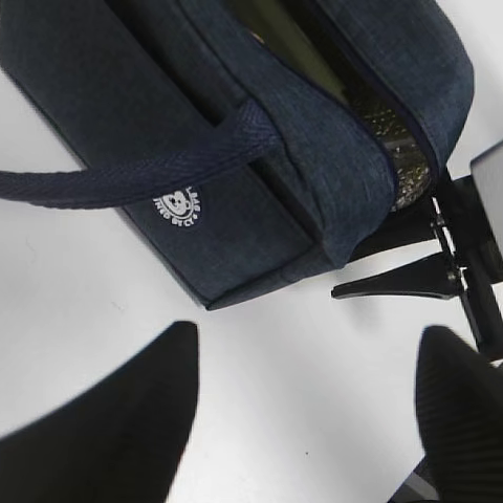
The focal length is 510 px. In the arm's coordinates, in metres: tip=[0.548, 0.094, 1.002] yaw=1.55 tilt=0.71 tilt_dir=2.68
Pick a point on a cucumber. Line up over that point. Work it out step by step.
Cucumber: at (282, 37)
Spot straight below the gripper: (177, 372)
Error right in the image ≈ 0.033 m
Error up in the image ≈ 0.191 m
Image right, in the arm's axes = (cos(yaw), sin(yaw)) = (cos(1.55), sin(1.55)) = (0.021, 1.000)
Image up, in the arm's axes = (-sin(yaw), cos(yaw)) = (-1.000, 0.021)
Move = error right × image right + error up × image up = 0.033 × (0.021, 1.000) + 0.191 × (-1.000, 0.021) = (-0.190, 0.037) m
Goal = tip + move = (0.548, 0.094) + (-0.190, 0.037) = (0.358, 0.131) m
Length of the move = √((-0.190)² + 0.037²) = 0.194 m
Lined up already (within 0.02 m)? 0.194 ≥ 0.02, so no
